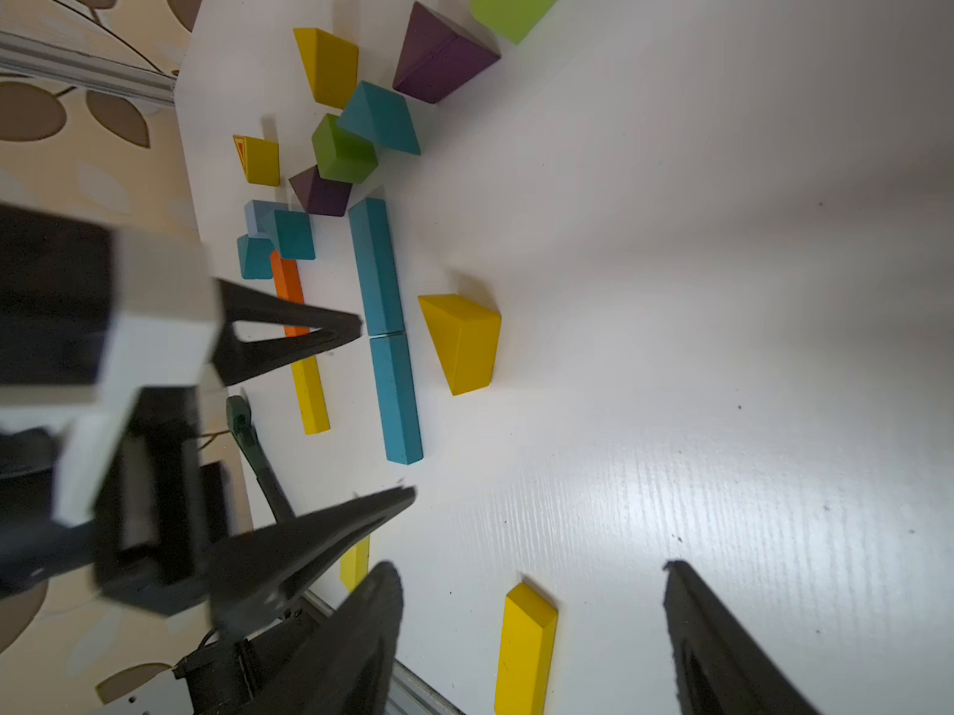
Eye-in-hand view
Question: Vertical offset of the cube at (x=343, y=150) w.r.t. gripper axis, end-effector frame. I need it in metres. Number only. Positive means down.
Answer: -0.081

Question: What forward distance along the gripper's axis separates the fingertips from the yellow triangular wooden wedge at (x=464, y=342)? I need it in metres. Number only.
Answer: 0.136

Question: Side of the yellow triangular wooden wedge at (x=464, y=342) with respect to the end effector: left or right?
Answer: left

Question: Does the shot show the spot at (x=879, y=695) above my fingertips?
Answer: no

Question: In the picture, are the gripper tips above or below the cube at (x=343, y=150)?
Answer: below

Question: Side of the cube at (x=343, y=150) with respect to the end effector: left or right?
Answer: left

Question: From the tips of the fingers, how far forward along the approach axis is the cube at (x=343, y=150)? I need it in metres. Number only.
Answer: 0.240

